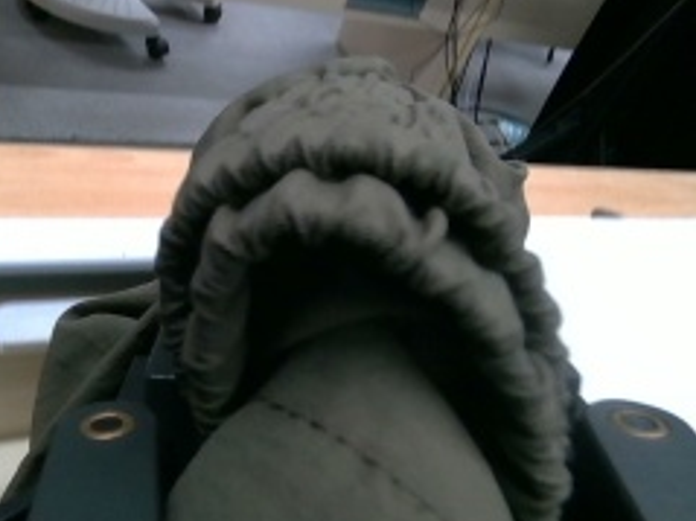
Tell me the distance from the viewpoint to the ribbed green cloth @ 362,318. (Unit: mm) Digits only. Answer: 73
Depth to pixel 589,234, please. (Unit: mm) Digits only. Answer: 530
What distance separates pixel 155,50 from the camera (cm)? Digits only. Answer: 171.7
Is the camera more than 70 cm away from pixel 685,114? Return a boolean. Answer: True
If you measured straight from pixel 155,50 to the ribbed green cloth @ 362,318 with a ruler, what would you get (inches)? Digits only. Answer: 71.9
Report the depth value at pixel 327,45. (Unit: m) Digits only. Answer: 2.180
